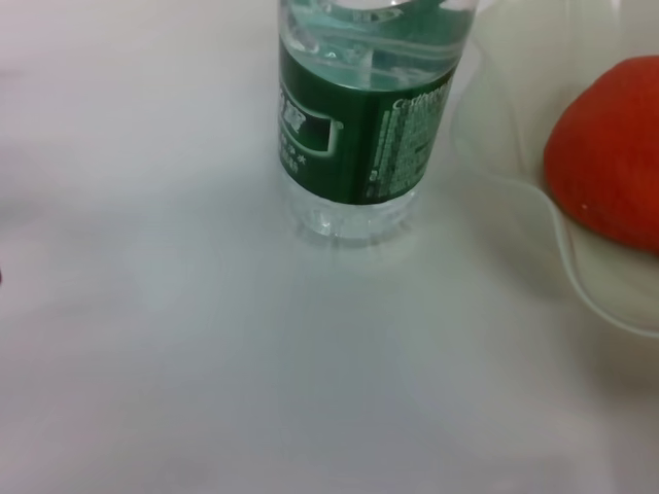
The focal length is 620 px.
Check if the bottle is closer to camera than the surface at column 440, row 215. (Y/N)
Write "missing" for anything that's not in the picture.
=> Y
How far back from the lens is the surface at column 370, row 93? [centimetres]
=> 18.6 centimeters
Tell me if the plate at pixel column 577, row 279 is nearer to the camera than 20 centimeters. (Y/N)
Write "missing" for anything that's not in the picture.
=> N
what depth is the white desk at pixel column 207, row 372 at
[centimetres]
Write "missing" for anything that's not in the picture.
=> 21.6 centimeters
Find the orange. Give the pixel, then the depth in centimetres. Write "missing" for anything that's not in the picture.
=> column 608, row 154, 22.8 centimeters
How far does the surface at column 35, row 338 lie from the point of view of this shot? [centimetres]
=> 21.8 centimeters
